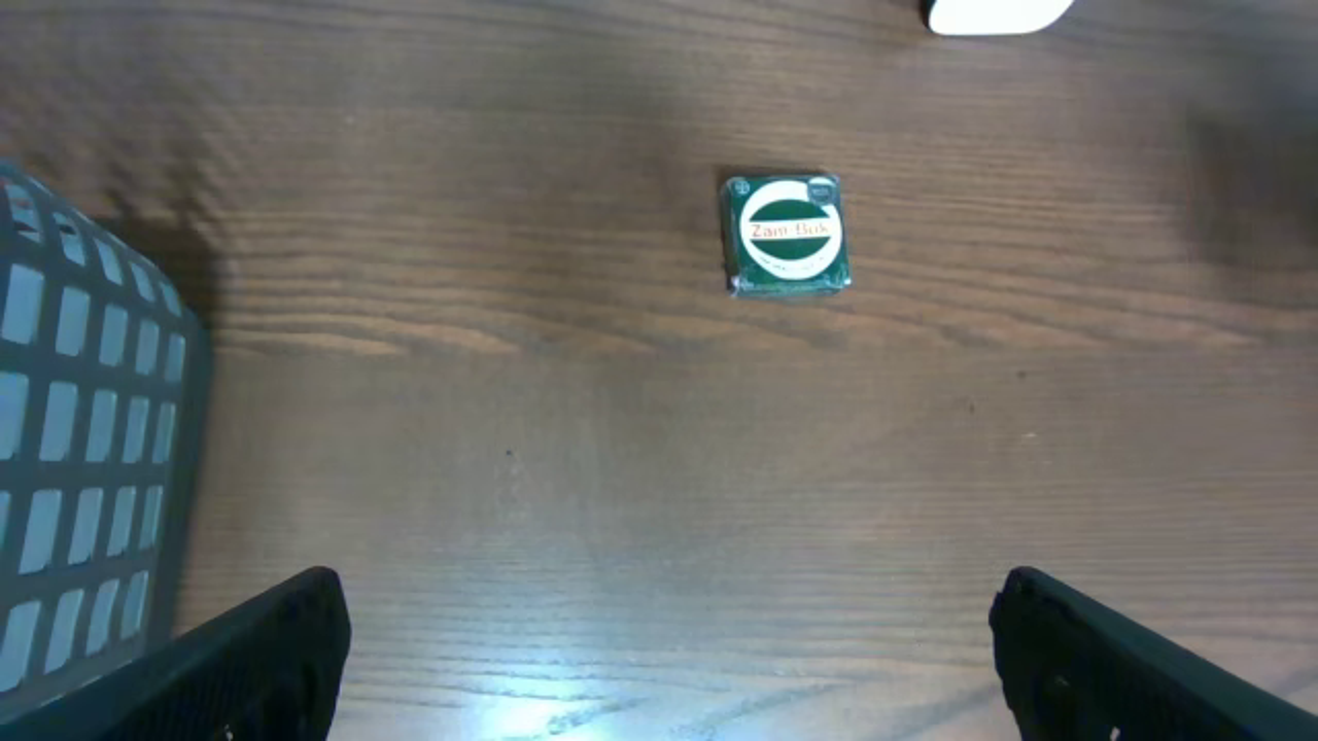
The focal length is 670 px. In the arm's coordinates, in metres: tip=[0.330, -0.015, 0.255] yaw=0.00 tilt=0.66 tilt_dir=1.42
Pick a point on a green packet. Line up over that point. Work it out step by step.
Green packet: at (785, 233)
Spot straight below the gripper: (606, 531)
Gap right in the image: about 0.093 m
Gap up in the image: about 0.158 m
Image right, in the arm's axes = (cos(yaw), sin(yaw)) = (cos(0.00), sin(0.00)) = (1.000, 0.000)
Image up, in the arm's axes = (-sin(yaw), cos(yaw)) = (0.000, 1.000)
Move = gap right * image right + gap up * image up = 0.093 * (1.000, 0.000) + 0.158 * (0.000, 1.000) = (0.093, 0.158) m
New position = tip + move = (0.330, -0.015) + (0.093, 0.158) = (0.423, 0.143) m
Distance to move = sqrt(0.093^2 + 0.158^2) = 0.183 m
Lined up already (within 0.02 m)? 0.183 >= 0.02, so no
